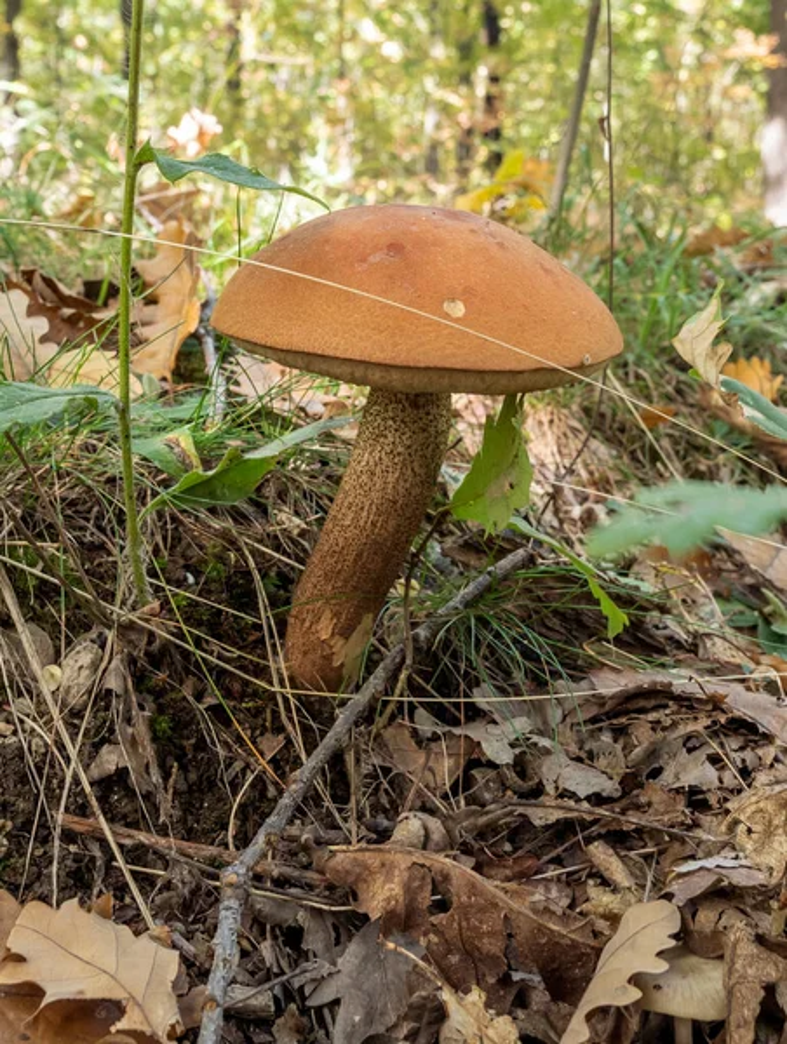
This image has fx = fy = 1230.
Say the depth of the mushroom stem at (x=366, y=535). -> Its depth is about 0.372 m.
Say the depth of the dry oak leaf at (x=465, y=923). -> Its depth is about 0.321 m.
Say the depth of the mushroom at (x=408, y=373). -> Its depth is about 0.301 m.
